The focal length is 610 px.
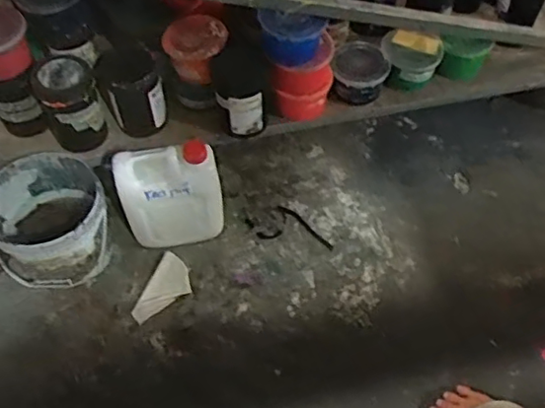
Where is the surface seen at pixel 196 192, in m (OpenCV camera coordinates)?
(-0.142, -0.021, 1.141)

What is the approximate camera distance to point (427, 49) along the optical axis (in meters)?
1.281

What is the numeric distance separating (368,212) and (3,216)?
2.539 ft

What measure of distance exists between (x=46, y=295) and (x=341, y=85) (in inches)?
28.93

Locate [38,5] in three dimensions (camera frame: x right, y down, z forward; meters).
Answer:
(-0.418, -0.356, 1.089)

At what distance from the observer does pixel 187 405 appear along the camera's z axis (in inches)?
44.26

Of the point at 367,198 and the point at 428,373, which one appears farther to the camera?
the point at 367,198

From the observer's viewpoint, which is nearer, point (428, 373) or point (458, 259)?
point (428, 373)

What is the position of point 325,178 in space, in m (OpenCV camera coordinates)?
(0.120, -0.057, 1.377)

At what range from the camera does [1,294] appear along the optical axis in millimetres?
1283

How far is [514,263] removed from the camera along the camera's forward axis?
1266 millimetres

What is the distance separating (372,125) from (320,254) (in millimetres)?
379

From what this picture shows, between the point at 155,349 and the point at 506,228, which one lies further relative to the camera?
the point at 506,228

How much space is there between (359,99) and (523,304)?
0.536m

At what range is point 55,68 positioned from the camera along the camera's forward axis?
3.651 ft

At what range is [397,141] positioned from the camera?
57.46 inches

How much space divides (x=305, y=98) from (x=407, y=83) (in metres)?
0.238

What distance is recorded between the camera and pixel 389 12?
3.797 feet

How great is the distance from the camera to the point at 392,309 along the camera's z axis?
1.221 m

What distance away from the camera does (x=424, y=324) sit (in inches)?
47.40

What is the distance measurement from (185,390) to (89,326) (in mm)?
234
